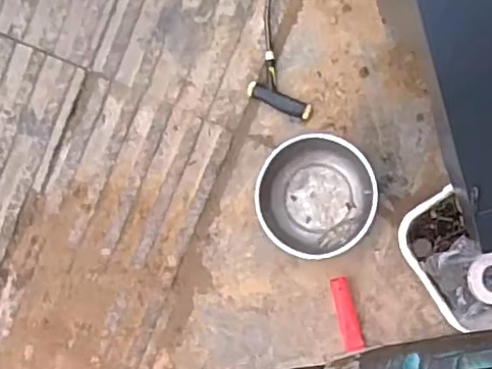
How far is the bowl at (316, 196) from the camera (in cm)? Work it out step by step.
Edges: (316, 133), (316, 260)
Actual size: about 21.8 cm
Apparent size = 260 - 133 = 127 px
Focal length: about 650 px
Distance = focal length * actual size / apparent size = 650 * 21.8 / 127 = 111.6 cm
